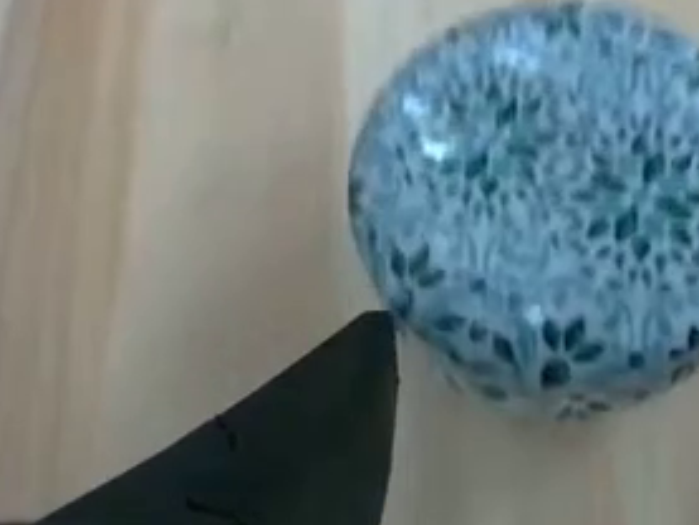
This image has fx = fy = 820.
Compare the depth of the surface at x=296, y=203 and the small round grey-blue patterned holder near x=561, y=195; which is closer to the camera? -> small round grey-blue patterned holder near x=561, y=195
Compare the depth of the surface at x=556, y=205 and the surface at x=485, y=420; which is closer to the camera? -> surface at x=556, y=205
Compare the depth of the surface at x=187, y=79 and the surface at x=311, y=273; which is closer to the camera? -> surface at x=311, y=273
